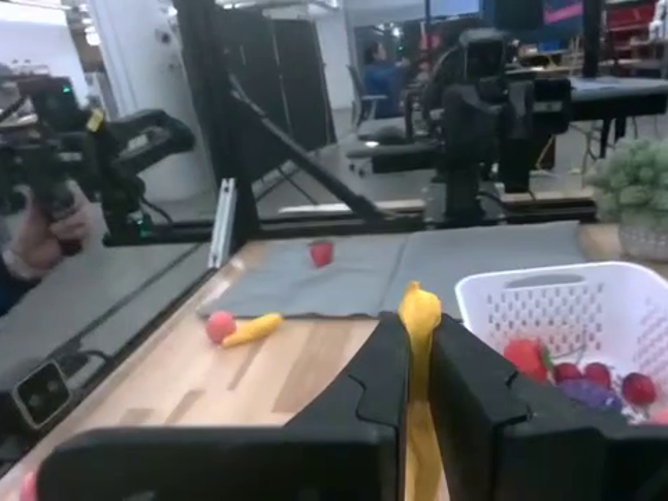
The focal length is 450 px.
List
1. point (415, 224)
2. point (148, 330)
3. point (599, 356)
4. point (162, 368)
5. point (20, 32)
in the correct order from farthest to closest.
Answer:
point (20, 32)
point (415, 224)
point (148, 330)
point (162, 368)
point (599, 356)

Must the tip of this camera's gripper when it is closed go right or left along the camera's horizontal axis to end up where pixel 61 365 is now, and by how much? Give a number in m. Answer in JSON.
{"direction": "left", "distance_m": 0.257}

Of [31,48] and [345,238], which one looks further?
[31,48]

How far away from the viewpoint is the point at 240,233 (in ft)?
2.497

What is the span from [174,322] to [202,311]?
3.3cm

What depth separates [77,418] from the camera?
0.407m

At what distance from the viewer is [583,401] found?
0.261m

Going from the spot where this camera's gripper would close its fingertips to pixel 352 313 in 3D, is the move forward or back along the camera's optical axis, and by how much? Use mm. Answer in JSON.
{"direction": "forward", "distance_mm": 388}

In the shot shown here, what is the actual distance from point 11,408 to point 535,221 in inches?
25.29

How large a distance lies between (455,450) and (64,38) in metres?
4.340

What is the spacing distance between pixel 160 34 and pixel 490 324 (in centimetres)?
388.8

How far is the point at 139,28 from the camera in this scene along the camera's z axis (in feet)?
11.439

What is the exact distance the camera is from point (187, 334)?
1.684 ft

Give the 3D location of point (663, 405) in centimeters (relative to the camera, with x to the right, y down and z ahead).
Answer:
(23.3, 11.0, 29.8)

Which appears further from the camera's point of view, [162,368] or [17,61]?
[17,61]

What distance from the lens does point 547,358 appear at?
13.22 inches

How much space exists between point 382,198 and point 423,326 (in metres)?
0.832

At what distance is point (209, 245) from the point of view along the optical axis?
0.769m

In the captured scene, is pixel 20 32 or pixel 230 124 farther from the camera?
pixel 20 32

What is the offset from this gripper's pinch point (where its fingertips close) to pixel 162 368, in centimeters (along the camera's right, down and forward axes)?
(-18.8, 9.7, 35.2)

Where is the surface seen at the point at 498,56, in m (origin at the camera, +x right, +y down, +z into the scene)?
(0.182, -0.214, 0.484)

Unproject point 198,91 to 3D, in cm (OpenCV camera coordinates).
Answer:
(-20.1, -23.7, 69.2)

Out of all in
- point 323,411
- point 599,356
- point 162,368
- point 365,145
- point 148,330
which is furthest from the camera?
point 365,145

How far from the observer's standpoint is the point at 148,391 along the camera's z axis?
0.427 m

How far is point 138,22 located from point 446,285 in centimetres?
377.7

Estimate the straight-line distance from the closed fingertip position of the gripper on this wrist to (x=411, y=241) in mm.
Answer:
553

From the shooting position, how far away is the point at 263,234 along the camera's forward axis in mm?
772
